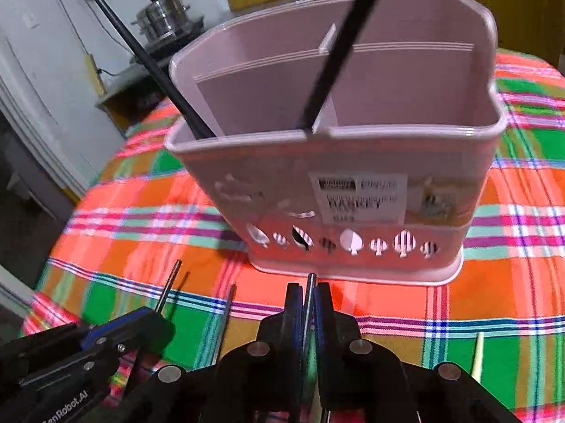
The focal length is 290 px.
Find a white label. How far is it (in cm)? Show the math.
Position in the image: (346, 197)
Edges: (316, 198), (406, 198)
Span in the image = 406 - 316 = 90 px
Actual span ≈ 3.8 cm
Distance from the camera = focal length · actual span / span in the image = 290 · 3.8 / 90 = 12.2 cm
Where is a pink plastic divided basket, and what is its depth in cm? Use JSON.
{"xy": [375, 197], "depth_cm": 11.4}
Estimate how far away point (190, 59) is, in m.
0.13
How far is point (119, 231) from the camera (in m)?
0.26
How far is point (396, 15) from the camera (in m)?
0.12
